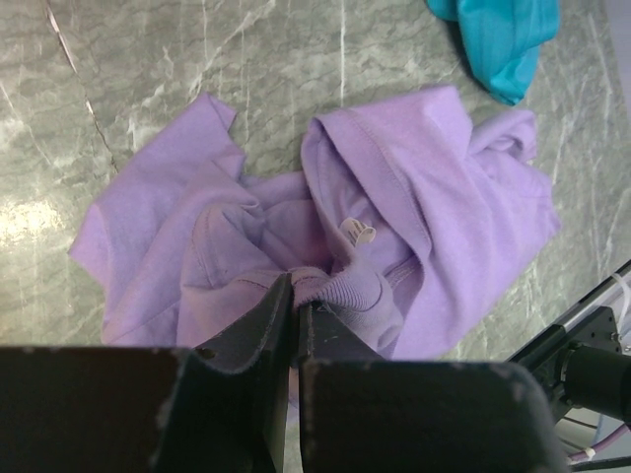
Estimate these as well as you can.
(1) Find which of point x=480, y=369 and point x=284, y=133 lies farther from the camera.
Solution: point x=284, y=133
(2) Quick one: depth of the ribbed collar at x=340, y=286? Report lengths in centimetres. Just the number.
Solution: 13.3
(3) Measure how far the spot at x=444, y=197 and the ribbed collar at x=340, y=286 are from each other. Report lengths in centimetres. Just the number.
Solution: 14.4
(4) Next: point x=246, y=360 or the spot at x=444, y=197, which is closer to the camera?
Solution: point x=246, y=360
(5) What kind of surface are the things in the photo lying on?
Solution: They are lying on a grey-green, marble-patterned surface with pale veins.
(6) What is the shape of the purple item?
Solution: It is a crumpled, irregular heap with folds and parts spreading out to the left and right.
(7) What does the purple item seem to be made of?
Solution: Soft knitted fabric
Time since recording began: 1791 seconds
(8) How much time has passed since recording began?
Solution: 1791 seconds
